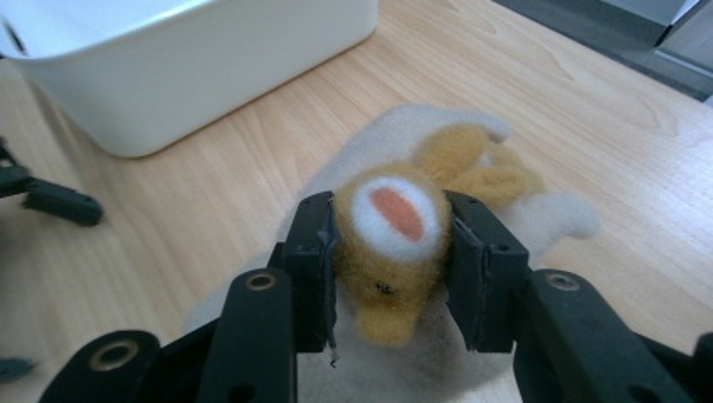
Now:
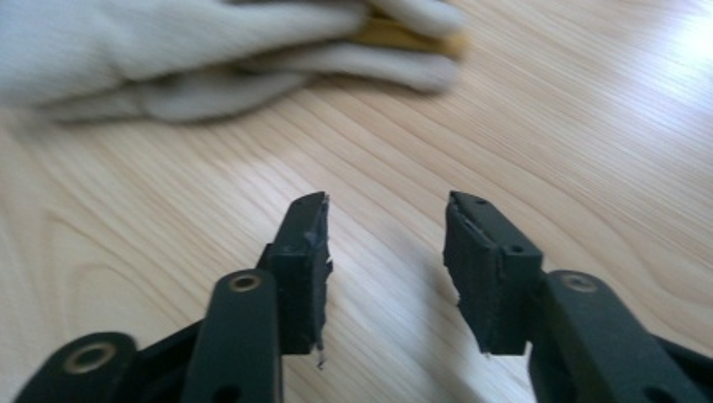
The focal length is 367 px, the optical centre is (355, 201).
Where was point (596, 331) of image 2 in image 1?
on the gripper
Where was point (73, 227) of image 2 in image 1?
out of view
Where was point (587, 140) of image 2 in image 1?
out of view
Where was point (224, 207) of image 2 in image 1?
out of view
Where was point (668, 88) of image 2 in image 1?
out of view
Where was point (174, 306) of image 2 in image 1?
out of view
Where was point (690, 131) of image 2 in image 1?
out of view
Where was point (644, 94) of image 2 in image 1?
out of view
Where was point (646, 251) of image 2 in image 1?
out of view
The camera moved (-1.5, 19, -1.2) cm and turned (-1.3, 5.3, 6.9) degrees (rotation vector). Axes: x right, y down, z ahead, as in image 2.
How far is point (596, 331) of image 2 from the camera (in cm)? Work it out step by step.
In image 1: it moves with the camera, so can't triangulate
Depth by eye ≈ 5.5 cm
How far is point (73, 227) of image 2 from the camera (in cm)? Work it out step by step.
In image 1: out of view, so can't triangulate
Depth by eye ≈ 13.2 cm
